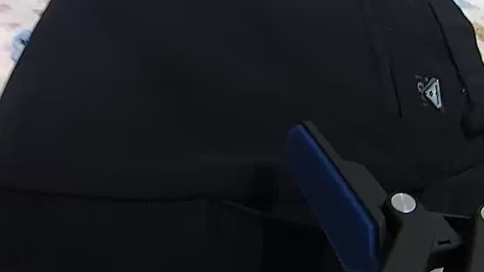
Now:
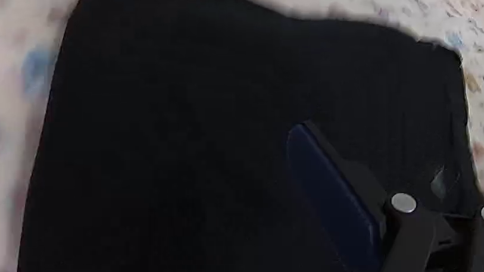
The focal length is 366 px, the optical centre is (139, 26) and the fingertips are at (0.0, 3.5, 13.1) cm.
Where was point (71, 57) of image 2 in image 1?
[48, 26]
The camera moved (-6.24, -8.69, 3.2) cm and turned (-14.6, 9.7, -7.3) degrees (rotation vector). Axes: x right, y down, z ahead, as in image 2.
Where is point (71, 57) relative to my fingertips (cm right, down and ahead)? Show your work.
In image 1: (48, 26)
Lens distortion: small
Without the rotation = (48, 26) rotated by (14.6, -9.7, 7.3) degrees = (-19, -90)
Disparity in y = -90 − 57 = -147 px
Pixels from centre = -90 − 26 = -116 px
Depth = (focal length × move down − pixels from centre × move ahead) ÷ disparity = (366 × (-8.69) − (-116) × 3.2) ÷ (-147) = (-3180.54 − (-371.2)) ÷ (-147) = -2809.34 ÷ (-147) = 19.1 cm
Right of the camera = (x − centre x) × depth ÷ focal length = (71 − 139) × 19.1 ÷ 366 = -3.5 cm
Down from the camera = (y − centre y) × depth ÷ focal length = (57 − 26) × 19.1 ÷ 366 = 1.6 cm
Offset = (right, down, depth) − fingertips = (-3.5, 1.6, 19.1) − (0.0, 3.5, 13.1) = (-3.5, -1.9, 6.0) cm
Between the fingers? no
